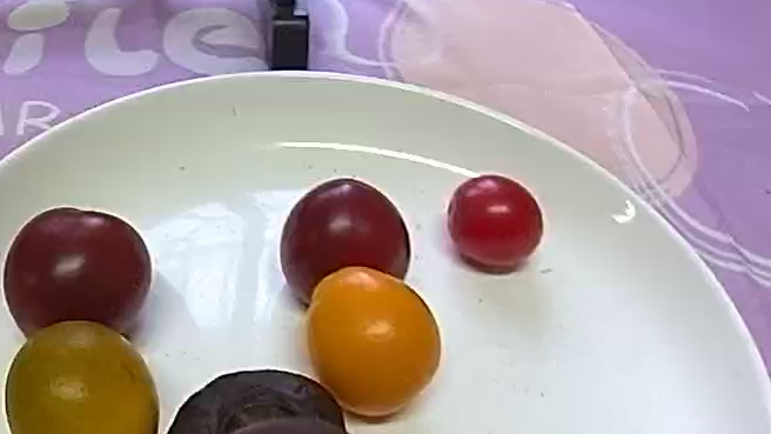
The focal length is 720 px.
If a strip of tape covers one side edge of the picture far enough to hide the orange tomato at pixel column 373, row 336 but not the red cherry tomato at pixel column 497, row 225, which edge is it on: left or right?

left

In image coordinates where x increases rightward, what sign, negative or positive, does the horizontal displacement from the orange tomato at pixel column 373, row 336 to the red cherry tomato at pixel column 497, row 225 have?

positive

